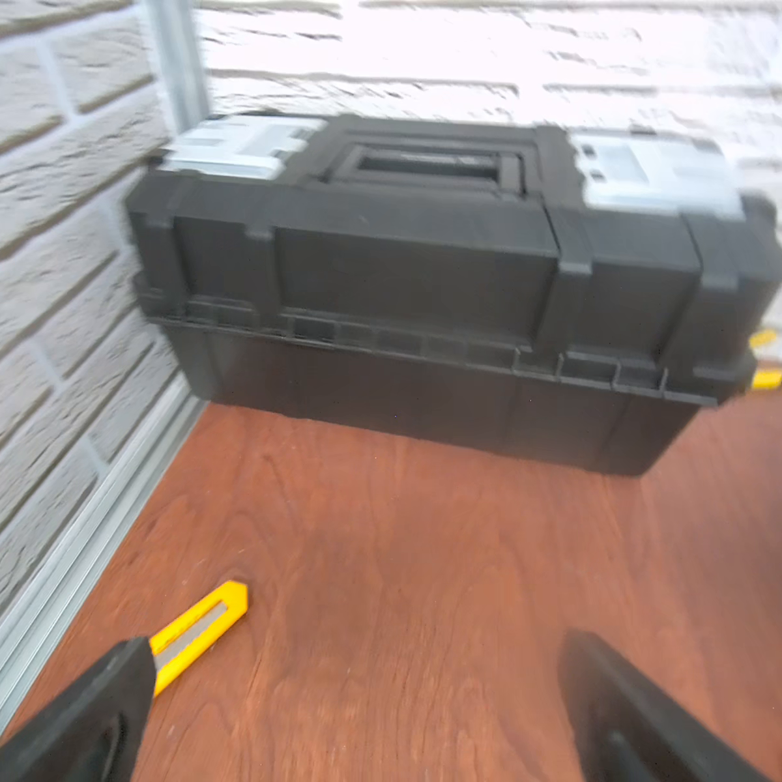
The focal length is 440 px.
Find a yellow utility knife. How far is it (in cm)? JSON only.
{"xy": [204, 629], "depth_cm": 27.9}
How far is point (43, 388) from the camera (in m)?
0.312
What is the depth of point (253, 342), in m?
0.348
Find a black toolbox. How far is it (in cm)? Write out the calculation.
Position in the image: (419, 270)
Endpoints: (130, 233), (760, 321)
Span in the image = √((760 − 130)² + (321 − 233)²) = 636 px
Actual span ≈ 39.4 cm
Distance = focal length × actual span / span in the image = 440 × 39.4 / 636 = 27.3 cm
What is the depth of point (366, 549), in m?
0.329
